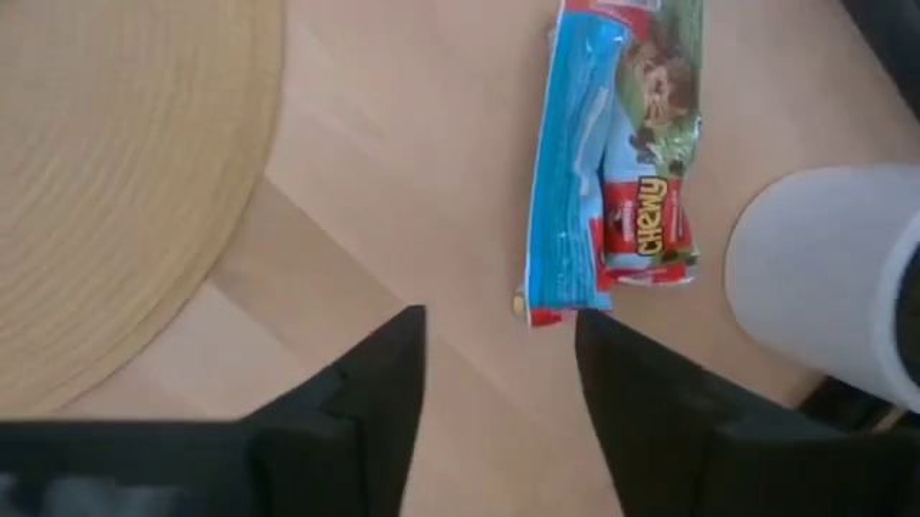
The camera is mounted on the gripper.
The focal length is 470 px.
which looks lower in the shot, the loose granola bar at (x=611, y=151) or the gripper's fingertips The gripper's fingertips
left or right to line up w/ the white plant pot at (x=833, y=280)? Right
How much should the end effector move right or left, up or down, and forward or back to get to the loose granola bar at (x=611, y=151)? 5.2 cm right, then 2.9 cm up, then 9.7 cm forward
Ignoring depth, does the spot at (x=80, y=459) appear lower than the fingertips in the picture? Yes
